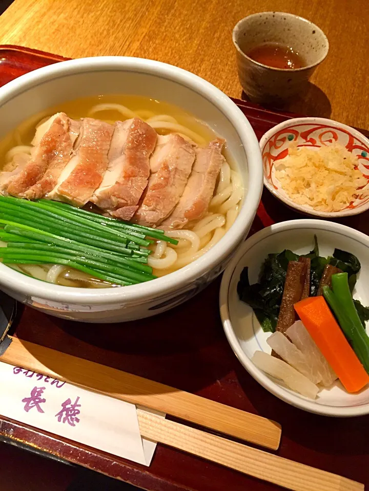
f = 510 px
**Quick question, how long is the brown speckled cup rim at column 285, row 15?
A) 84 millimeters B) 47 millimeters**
A

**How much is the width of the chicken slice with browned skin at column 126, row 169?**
28 millimeters.

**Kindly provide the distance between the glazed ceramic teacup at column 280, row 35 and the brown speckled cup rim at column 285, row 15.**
17 millimeters.

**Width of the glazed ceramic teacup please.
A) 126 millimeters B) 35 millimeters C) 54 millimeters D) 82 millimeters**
D

